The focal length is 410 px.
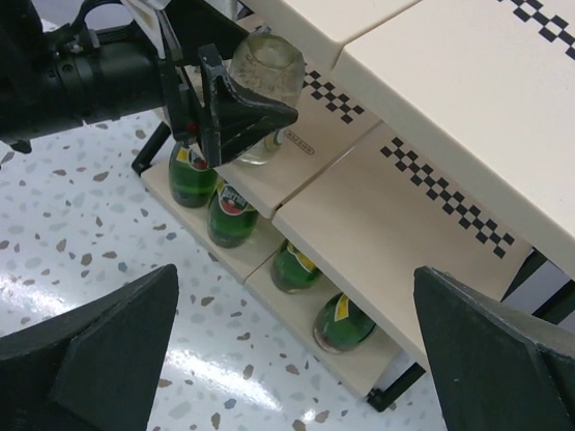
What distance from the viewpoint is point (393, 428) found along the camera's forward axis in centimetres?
55.3

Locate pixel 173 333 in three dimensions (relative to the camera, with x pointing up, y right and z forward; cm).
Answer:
(-16.0, -15.5, 55.4)

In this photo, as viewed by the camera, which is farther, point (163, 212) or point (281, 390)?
point (163, 212)

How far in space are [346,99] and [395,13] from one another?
24.4cm

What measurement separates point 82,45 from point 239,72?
125mm

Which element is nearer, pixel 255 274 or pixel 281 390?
pixel 281 390

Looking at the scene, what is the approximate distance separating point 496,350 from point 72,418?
0.291 feet

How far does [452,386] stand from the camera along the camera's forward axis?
4.29 inches

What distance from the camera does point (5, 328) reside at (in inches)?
20.21

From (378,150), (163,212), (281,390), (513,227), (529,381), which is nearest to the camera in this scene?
(529,381)

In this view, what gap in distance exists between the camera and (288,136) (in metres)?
0.462

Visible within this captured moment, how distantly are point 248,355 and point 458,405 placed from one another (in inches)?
19.20

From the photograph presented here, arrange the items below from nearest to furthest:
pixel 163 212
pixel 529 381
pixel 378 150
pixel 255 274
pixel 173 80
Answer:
pixel 529 381 → pixel 173 80 → pixel 378 150 → pixel 255 274 → pixel 163 212

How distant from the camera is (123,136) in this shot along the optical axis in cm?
68.7

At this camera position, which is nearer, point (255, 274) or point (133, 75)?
point (133, 75)

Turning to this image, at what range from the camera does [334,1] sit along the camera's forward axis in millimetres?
257

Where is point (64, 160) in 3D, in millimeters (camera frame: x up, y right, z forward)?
(87, -348, 643)

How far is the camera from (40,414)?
72 mm

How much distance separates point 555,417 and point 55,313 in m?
0.593

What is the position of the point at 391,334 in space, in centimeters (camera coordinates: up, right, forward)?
(-11.4, 9.9, 38.5)

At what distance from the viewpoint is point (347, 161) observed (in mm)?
463

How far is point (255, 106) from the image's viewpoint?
299mm

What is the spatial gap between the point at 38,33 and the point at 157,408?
1.449 feet
